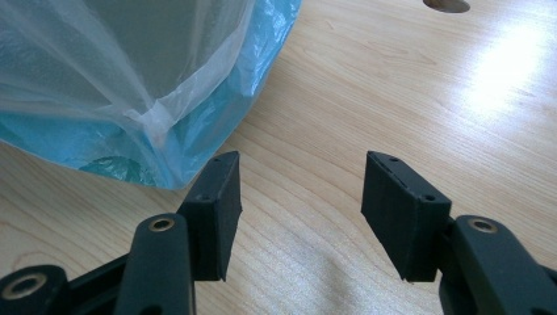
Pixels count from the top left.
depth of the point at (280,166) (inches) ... 6.6
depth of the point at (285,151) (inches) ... 6.8
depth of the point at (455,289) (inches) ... 2.6
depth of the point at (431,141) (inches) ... 7.1
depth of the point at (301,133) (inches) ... 7.2
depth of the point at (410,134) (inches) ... 7.2
